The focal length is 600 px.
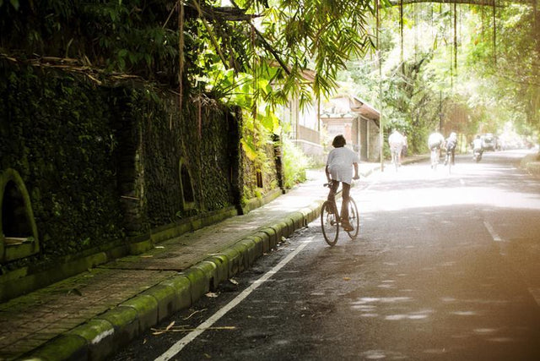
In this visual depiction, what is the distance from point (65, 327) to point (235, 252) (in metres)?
3.71

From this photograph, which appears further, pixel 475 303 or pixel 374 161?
pixel 374 161

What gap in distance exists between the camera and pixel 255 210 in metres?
14.2

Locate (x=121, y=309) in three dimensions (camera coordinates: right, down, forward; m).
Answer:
(-1.33, 1.15, 5.36)

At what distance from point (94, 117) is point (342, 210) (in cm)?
484

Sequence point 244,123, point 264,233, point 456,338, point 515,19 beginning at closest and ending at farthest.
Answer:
point 456,338, point 264,233, point 244,123, point 515,19

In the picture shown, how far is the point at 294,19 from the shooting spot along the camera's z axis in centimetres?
737

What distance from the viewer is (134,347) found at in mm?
5066

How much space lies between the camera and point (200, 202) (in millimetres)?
11250

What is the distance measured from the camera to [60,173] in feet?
22.1

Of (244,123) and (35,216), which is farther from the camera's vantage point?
(244,123)

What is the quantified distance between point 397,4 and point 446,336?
383 inches

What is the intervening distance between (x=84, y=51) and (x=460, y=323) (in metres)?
5.66

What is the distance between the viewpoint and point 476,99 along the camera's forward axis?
36.5m

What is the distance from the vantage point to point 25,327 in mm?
4895

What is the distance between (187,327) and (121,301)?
68 centimetres

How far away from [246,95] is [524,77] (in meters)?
19.0

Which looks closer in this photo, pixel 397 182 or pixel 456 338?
pixel 456 338

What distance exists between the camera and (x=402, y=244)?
9.73 meters

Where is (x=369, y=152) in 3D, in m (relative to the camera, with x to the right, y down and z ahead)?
(7.90, -2.20, 47.34)

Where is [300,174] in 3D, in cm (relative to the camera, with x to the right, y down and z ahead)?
(113, -22, 2203)

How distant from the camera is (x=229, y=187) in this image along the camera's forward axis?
43.7 feet

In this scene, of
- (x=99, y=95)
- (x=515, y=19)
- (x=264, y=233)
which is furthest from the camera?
(x=515, y=19)
